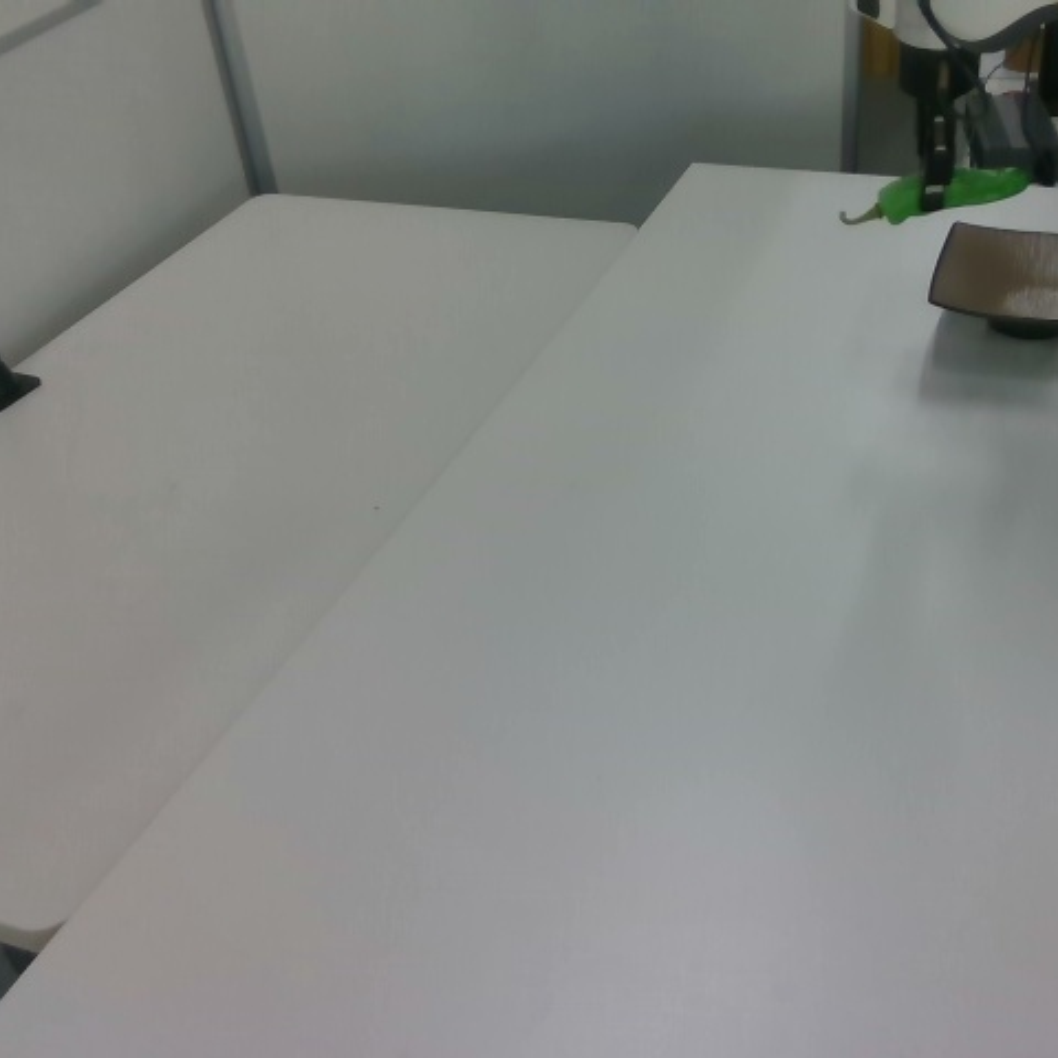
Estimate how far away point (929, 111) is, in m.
1.255
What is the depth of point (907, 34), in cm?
120.4
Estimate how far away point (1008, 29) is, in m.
1.047
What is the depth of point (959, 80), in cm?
122.9
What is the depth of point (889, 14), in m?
1.213
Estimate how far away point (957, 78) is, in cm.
122.7
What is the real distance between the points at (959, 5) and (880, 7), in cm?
19.1
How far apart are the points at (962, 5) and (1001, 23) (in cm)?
3.4
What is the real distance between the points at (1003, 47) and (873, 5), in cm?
20.3
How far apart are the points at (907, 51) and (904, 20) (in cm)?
3.7
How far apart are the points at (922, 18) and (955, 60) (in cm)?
5.5
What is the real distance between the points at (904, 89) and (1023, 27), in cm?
21.9
